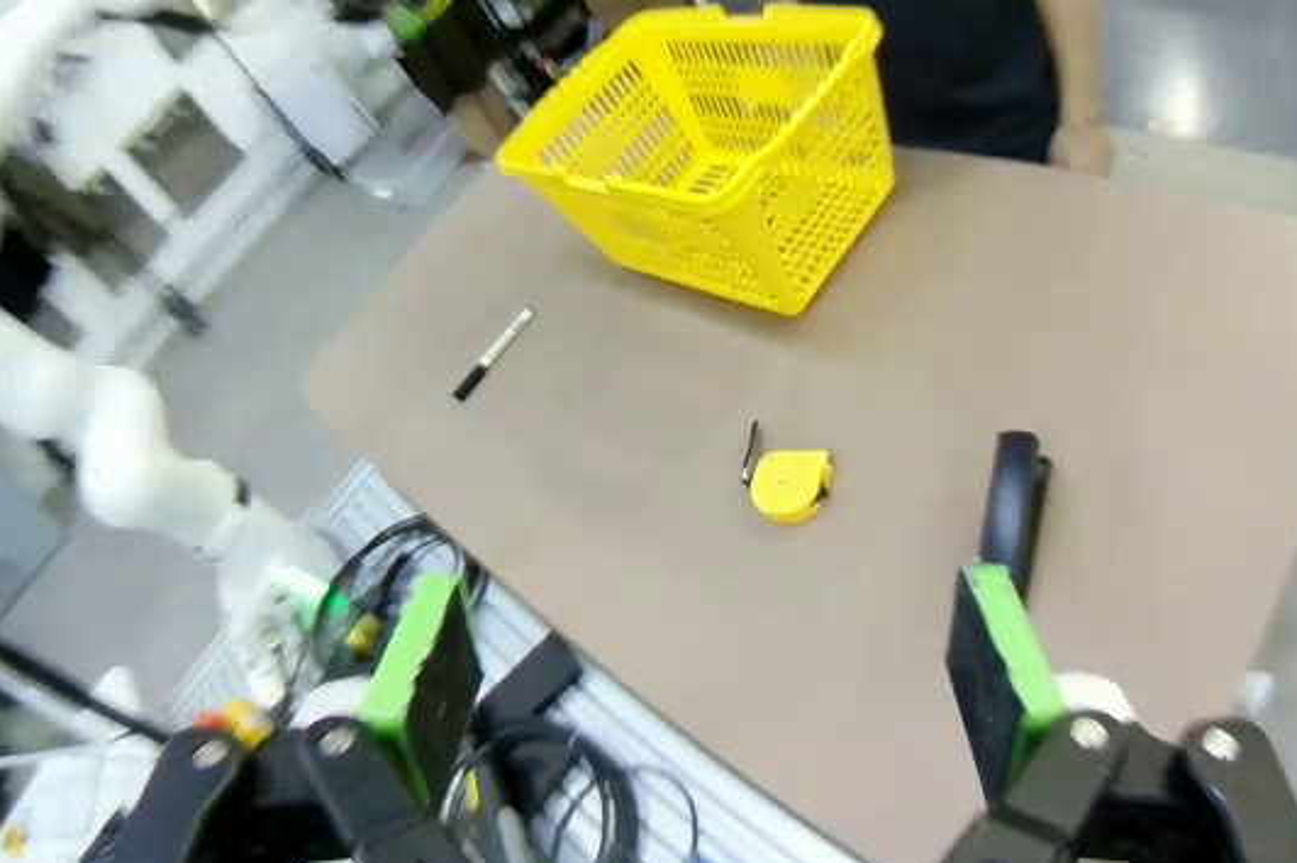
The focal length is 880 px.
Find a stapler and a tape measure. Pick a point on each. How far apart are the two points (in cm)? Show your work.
Stapler: pixel (1015, 498), depth ≈ 54.3 cm
Tape measure: pixel (791, 483), depth ≈ 67.0 cm
Offset across the image ≈ 13.6 cm
Depth offset = 67.0 - 54.3 = 12.7 cm
Total distance = sqrt(offset across the image^2 + depth offset^2) = sqrt(13.6^2 + 12.7^2) = 18.6 cm
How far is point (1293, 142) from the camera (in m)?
1.819
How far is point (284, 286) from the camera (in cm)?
385.8
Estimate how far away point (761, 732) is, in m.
0.566
